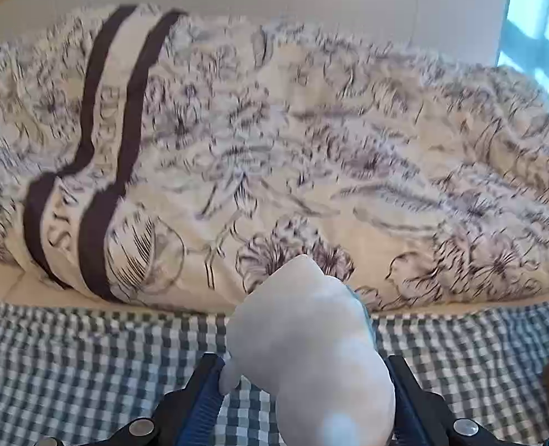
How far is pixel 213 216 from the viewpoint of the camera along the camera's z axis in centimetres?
38.1

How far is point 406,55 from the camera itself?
1.904 ft

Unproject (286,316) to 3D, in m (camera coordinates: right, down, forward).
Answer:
(0.003, 0.026, 0.092)

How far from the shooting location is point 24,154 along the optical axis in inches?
18.23

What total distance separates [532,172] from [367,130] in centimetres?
28.4

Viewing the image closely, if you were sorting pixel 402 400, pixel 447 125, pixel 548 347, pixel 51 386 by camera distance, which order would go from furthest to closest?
pixel 447 125
pixel 548 347
pixel 51 386
pixel 402 400

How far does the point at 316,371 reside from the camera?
0.081 metres

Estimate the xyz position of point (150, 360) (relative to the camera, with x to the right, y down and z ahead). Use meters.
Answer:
(-0.126, 0.133, 0.306)

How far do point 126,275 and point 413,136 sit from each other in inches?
17.97

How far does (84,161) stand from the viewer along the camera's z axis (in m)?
0.504

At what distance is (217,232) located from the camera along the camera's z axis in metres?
0.361

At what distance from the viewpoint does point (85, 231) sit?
0.336 m

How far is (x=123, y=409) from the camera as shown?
0.851 ft

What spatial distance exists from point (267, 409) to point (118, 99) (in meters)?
0.523

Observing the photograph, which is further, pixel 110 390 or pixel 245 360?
pixel 110 390

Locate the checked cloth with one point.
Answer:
[65,383]

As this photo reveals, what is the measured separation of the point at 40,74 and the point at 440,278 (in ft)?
2.474

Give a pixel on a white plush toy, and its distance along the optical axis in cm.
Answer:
(315, 366), 8.2 cm
